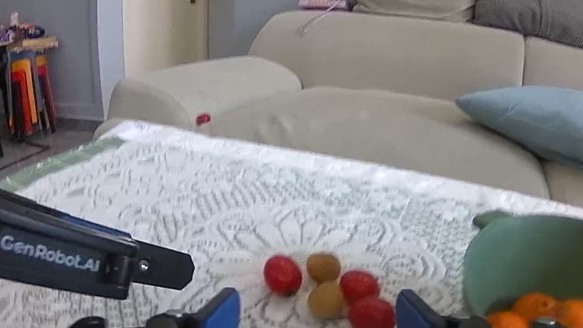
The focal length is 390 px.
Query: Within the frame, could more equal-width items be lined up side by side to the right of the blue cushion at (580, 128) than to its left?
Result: no
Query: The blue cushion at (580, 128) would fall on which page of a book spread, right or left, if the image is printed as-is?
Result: right
